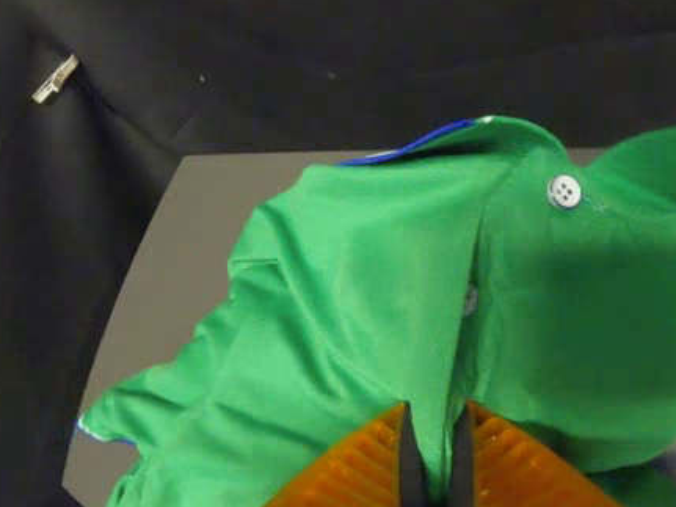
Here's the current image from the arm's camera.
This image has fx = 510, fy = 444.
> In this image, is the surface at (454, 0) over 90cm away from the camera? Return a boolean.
False
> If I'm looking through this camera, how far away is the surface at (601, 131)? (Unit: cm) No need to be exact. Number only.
73
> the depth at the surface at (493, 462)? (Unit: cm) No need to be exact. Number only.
11
